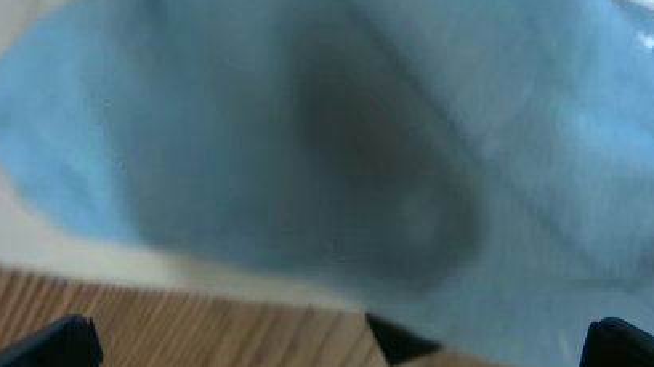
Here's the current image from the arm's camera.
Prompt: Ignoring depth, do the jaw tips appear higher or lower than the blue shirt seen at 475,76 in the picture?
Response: lower

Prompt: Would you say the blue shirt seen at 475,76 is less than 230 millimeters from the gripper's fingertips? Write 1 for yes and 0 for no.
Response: 1

